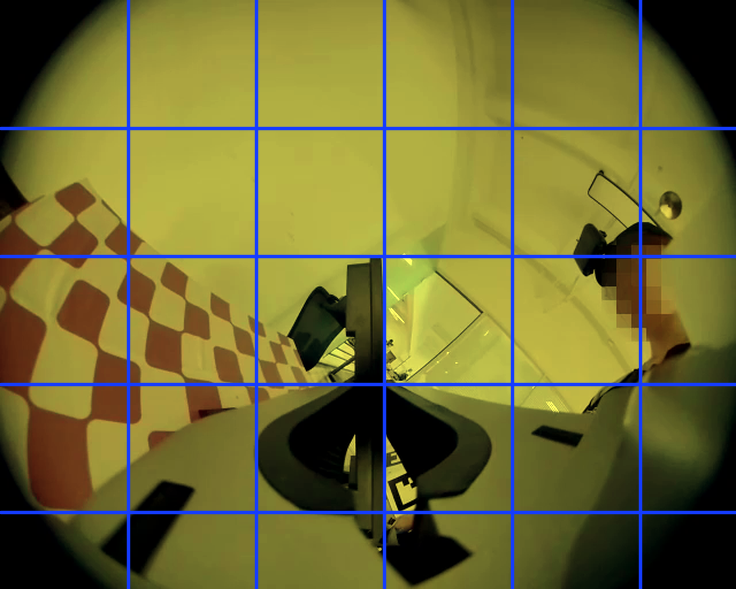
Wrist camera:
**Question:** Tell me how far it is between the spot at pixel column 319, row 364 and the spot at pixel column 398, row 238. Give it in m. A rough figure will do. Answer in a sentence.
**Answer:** That's roughly 2.5 m.

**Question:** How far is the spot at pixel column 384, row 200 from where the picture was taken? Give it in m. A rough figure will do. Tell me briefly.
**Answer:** Roughly 1.2 m from the viewpoint.

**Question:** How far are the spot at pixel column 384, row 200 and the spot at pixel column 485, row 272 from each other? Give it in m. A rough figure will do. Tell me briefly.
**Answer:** Straight line: 1.9 m.

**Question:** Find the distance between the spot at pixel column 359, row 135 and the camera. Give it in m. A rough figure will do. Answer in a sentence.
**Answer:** Its depth is about 0.7 m.

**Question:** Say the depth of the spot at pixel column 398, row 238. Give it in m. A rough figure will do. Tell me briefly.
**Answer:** About 1.5 m from the camera.

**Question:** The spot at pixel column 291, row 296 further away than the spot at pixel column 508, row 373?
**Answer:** no

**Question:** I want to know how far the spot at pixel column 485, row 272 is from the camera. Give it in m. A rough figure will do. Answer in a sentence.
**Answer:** The camera is 2.2 m from the spot at pixel column 485, row 272.

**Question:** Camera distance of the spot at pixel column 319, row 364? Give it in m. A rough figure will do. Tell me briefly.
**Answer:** Roughly 2.9 m from the viewpoint.

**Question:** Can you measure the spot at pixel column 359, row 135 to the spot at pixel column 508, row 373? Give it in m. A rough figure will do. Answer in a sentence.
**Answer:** It's about 2.6 m.

